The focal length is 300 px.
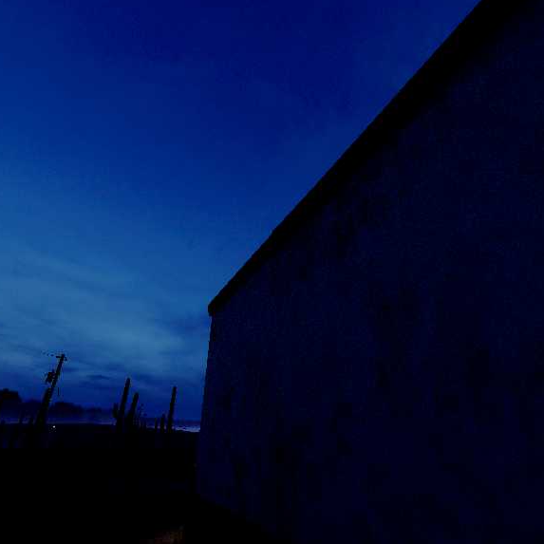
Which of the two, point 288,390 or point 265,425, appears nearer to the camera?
point 288,390

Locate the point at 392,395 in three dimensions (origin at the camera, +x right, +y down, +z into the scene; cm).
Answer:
(82, 84, 202)

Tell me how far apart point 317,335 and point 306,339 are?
0.20 m

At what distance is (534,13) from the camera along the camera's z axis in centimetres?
181

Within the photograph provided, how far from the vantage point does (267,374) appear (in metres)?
3.69

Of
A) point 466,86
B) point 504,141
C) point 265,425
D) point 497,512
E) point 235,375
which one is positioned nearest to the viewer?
point 497,512

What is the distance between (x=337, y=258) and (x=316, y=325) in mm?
691

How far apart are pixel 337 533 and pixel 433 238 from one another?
2215mm

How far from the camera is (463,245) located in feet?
6.04

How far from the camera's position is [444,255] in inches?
76.3

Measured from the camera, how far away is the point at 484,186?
182 cm

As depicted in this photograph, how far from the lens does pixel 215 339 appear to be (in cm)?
590

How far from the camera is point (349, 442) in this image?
2.25 m

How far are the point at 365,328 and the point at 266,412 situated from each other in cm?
180

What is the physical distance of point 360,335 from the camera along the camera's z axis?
243 centimetres

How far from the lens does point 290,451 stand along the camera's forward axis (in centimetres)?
289

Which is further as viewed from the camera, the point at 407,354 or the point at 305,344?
the point at 305,344

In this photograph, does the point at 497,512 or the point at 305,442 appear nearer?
the point at 497,512

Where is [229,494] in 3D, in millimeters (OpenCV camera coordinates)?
(-541, 2862, 3825)

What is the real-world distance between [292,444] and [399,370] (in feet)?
4.83

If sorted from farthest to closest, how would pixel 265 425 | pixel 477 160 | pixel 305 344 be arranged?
pixel 265 425, pixel 305 344, pixel 477 160

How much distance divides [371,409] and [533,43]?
2476mm

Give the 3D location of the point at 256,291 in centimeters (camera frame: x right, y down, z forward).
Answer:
(-22, 31, 462)
